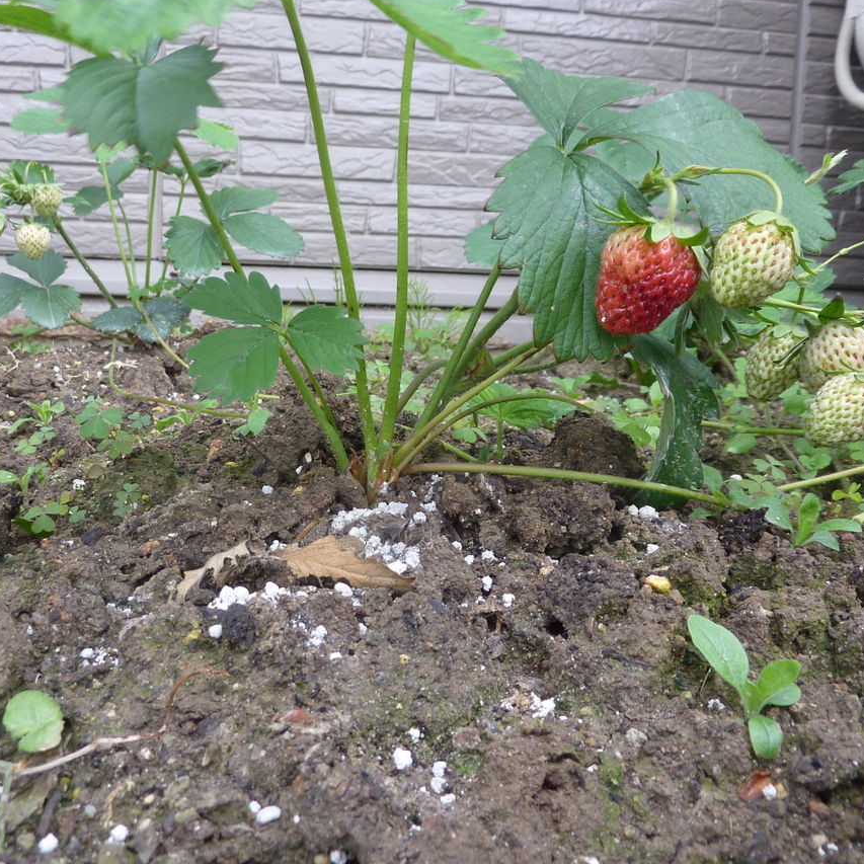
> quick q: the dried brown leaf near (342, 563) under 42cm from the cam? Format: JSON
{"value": true}
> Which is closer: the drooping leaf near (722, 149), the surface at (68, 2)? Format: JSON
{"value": "surface at (68, 2)"}
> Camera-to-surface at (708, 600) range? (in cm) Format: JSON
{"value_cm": 27.3}
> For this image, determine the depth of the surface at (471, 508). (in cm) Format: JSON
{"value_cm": 31.0}
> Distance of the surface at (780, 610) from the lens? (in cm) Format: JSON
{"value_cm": 26.2}
